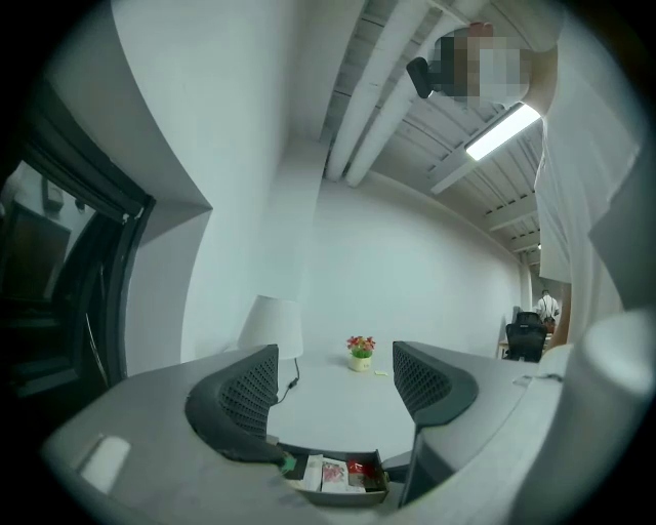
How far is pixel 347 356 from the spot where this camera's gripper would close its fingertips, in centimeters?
105.0

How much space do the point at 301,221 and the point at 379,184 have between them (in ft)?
3.639

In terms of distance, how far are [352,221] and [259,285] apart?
990 mm

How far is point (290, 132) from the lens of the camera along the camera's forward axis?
3.813ft

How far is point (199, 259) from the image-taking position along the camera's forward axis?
41.3cm

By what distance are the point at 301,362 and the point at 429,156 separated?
2412 millimetres

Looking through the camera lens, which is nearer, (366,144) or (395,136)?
(366,144)

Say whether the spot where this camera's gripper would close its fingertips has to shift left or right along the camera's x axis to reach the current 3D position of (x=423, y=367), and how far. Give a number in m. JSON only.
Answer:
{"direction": "right", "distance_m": 0.036}

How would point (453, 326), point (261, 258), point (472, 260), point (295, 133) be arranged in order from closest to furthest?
point (261, 258) → point (295, 133) → point (453, 326) → point (472, 260)

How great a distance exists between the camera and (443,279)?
1597 mm

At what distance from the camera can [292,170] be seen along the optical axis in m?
1.197

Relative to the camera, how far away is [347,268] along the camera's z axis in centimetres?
134.0

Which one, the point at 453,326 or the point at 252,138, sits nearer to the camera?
the point at 252,138

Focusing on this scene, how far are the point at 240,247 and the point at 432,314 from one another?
186.8cm

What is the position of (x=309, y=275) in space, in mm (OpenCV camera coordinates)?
(-164, 86, 1249)

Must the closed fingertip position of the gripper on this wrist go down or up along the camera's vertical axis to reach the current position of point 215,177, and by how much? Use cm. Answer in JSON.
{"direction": "up", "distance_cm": 33.3}

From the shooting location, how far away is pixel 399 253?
1500mm

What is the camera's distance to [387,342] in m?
1.297

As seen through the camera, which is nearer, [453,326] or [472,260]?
[453,326]

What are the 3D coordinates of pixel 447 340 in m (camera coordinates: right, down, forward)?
(1.404, 0.906, 1.466)

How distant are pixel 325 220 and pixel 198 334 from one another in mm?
1234

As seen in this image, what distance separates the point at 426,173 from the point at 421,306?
1732mm

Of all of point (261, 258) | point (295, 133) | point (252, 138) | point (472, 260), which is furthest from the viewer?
point (472, 260)

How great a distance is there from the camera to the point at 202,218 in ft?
1.371

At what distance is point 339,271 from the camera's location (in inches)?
51.90

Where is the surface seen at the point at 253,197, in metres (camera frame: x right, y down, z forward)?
(-0.433, -0.388, 0.796)

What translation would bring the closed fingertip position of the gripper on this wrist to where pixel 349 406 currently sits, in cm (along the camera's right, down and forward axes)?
(6.4, 46.2, 33.3)
